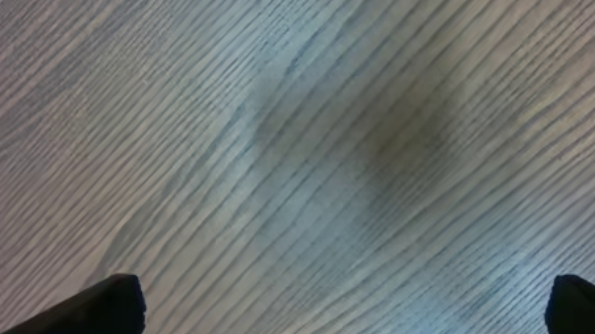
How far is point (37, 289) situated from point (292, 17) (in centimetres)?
24.0

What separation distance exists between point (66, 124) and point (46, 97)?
0.019 meters

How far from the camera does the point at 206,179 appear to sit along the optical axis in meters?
0.271

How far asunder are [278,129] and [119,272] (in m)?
0.140

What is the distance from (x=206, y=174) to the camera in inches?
10.63

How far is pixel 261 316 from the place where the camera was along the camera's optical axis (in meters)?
0.285

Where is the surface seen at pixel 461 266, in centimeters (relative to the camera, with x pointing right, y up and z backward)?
(10.4, -6.3, -26.5)

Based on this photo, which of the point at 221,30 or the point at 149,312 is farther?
the point at 149,312

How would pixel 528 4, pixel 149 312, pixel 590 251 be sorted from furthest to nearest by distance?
pixel 149 312, pixel 590 251, pixel 528 4

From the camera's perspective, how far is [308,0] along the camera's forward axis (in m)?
0.242

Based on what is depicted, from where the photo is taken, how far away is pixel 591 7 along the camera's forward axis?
22.6 centimetres

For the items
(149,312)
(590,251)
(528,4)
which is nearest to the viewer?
(528,4)

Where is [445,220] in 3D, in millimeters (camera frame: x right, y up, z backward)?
(92, -33, -260)

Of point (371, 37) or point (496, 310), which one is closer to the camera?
point (371, 37)

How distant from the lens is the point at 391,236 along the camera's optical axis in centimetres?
26.5

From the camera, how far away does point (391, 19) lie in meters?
0.239

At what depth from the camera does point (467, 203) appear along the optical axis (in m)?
0.256

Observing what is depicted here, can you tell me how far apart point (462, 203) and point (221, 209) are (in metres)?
0.149

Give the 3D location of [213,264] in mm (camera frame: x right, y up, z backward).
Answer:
(-52, -62, -282)

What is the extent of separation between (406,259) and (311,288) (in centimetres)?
6.3

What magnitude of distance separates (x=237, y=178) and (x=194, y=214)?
0.037 m

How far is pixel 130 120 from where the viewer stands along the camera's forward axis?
0.879 ft
